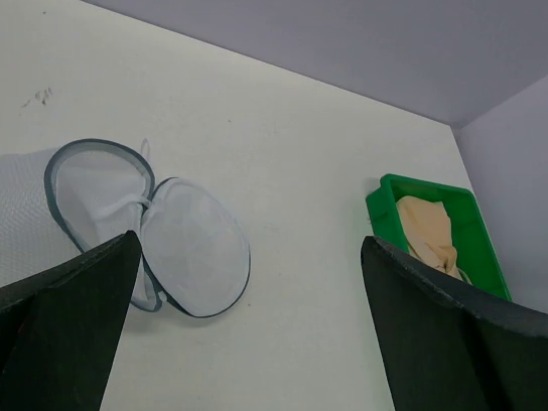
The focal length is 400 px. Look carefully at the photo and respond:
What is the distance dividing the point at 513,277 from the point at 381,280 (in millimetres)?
866

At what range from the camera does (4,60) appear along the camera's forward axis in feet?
1.455

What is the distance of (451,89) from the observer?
2.694ft

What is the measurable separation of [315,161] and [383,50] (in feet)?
0.791

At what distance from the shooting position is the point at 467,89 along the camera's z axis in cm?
82.8

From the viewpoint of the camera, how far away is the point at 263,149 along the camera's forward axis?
1.983 ft

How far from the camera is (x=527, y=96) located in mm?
852

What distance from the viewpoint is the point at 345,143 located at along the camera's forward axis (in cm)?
71.3

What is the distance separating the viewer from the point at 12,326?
0.076 m

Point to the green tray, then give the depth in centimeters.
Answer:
(384, 202), 63.3 centimeters

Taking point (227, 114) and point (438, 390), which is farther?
point (227, 114)

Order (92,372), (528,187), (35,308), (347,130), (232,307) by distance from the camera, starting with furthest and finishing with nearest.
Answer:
(528,187) → (347,130) → (232,307) → (92,372) → (35,308)

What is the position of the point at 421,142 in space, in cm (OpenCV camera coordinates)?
(31.8, -13.6, 85.4)

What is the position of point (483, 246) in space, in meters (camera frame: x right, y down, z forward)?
(0.381, 0.074, 0.725)

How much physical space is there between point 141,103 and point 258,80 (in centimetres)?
21.8

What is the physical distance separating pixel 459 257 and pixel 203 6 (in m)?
0.628

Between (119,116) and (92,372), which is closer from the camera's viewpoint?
(92,372)

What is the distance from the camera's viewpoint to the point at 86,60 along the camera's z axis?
1.642 ft
